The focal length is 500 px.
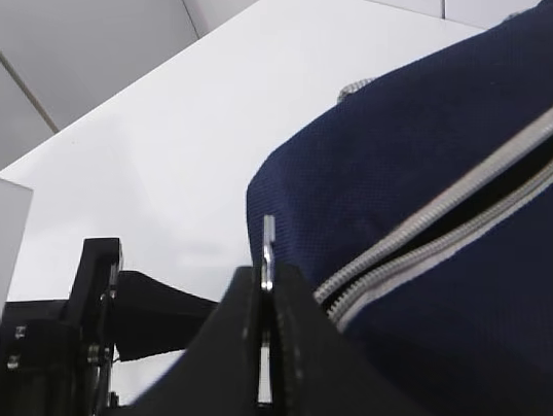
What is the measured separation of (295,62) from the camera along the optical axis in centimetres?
68.5

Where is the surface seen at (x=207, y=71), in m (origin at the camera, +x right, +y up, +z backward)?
(-0.103, 0.203, -0.744)

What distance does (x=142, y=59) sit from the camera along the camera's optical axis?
46.20 inches

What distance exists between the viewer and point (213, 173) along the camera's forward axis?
0.58 metres

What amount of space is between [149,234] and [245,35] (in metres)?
0.39

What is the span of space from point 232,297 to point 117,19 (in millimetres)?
1135

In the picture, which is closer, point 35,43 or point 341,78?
point 341,78

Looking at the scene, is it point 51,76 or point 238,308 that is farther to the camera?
point 51,76

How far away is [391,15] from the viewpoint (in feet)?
2.25

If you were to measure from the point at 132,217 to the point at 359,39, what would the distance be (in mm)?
376

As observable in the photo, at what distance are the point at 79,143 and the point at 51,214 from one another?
140mm

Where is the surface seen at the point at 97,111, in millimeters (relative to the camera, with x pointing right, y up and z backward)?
(-274, 147, -766)

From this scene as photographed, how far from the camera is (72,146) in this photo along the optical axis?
0.72 m

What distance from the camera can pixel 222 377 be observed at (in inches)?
2.91

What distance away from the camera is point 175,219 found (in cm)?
54.8

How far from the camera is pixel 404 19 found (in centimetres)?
67.1
